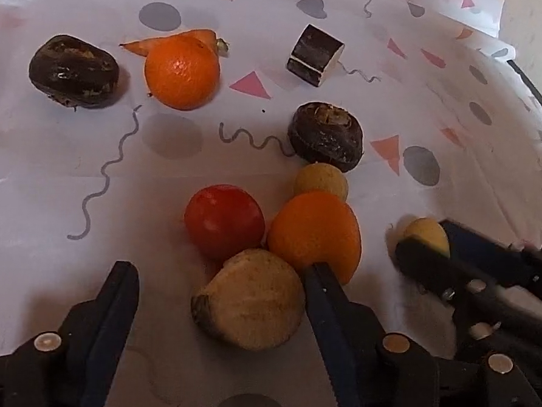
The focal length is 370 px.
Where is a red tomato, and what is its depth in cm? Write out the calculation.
Position in the image: (223, 220)
Edges: (190, 239), (258, 204)
Size in the image = sqrt((258 - 190)^2 + (239 - 204)^2) = 76 px
True size: about 2.9 cm
Distance = focal length * true size / size in the image = 370 * 2.9 / 76 = 14.1 cm
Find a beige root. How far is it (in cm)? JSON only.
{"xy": [250, 299], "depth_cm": 10.9}
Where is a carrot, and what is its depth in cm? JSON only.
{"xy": [162, 42], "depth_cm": 17.9}
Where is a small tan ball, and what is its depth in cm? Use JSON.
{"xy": [321, 180], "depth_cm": 16.2}
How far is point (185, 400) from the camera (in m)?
0.106
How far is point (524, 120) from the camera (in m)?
0.332
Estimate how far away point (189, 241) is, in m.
0.146
